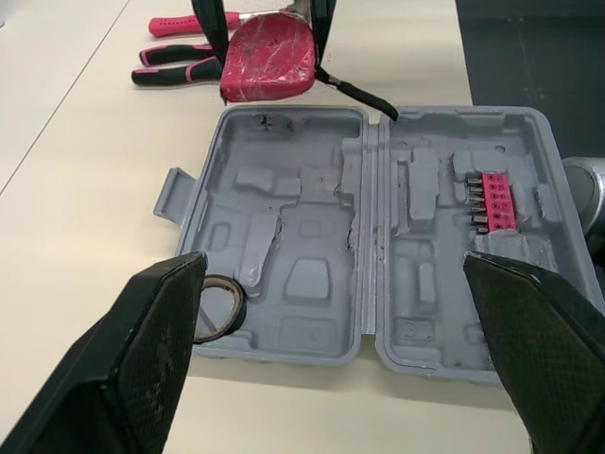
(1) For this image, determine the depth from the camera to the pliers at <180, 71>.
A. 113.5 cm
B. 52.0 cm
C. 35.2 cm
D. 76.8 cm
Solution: C
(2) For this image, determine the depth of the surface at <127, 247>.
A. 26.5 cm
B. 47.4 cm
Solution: A
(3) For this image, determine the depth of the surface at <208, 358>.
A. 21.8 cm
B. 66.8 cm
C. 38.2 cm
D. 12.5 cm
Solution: A
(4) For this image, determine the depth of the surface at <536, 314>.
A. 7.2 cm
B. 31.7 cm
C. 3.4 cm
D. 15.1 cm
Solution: A
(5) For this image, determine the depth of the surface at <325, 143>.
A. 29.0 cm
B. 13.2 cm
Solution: A
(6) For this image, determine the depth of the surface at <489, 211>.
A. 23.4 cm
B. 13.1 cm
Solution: A
